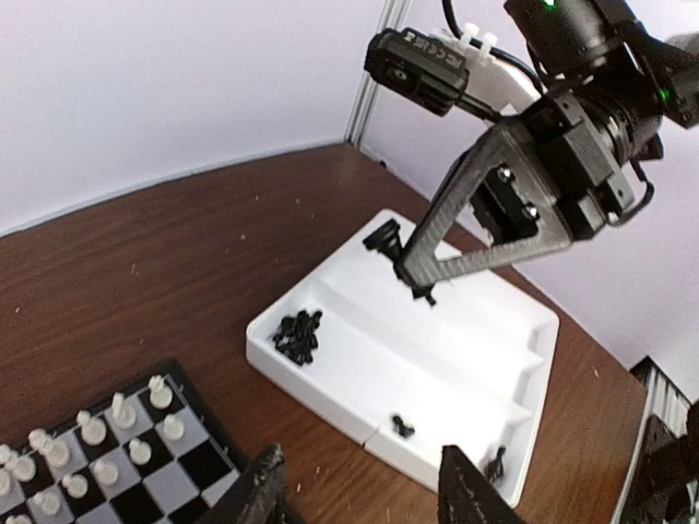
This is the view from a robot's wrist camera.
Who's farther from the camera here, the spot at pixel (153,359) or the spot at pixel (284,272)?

The spot at pixel (284,272).

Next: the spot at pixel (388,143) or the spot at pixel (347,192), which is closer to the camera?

The spot at pixel (347,192).

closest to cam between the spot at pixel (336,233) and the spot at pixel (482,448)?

The spot at pixel (482,448).

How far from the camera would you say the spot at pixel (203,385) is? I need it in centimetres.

28.8 cm.

